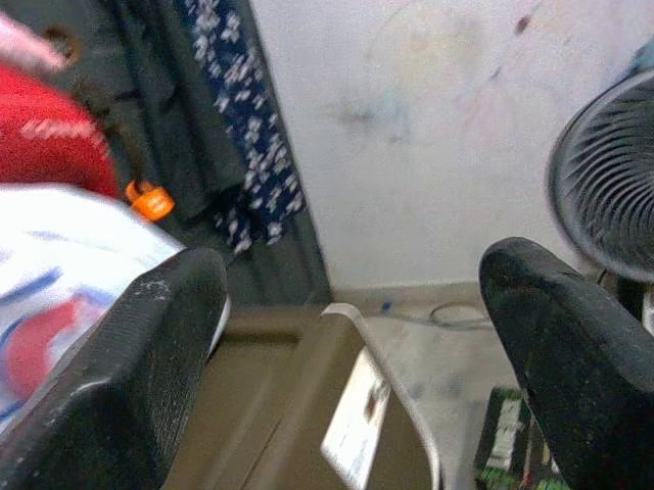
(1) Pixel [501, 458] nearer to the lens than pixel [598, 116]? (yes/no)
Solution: no
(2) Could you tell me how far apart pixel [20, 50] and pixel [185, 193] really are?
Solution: 47.5 centimetres
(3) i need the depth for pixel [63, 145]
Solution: 35.6 centimetres
